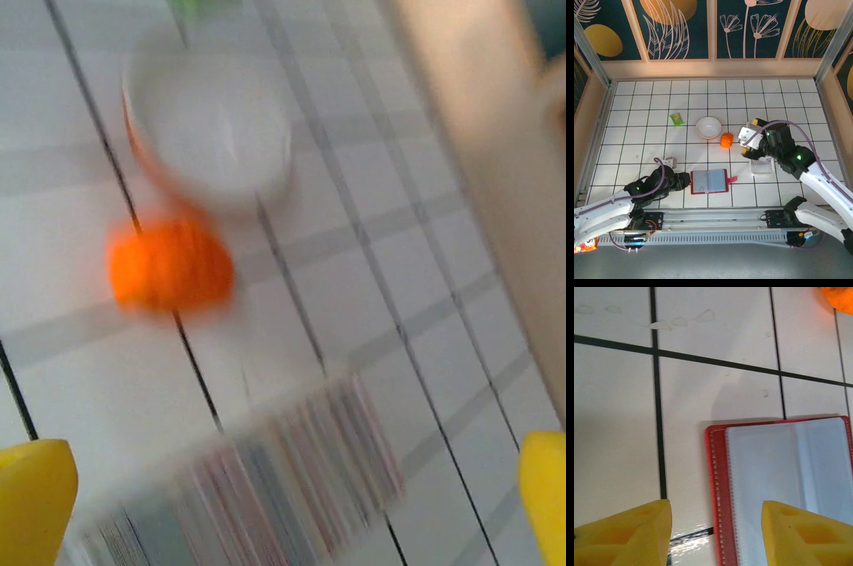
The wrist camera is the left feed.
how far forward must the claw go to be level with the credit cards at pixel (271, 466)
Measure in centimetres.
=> 11.6 cm
